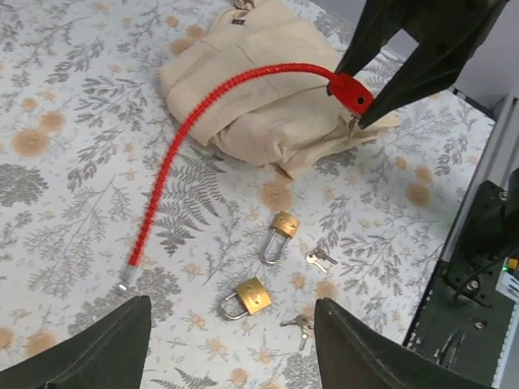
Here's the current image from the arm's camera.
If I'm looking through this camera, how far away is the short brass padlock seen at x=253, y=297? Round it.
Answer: 51 cm
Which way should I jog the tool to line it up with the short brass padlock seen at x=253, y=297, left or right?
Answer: right
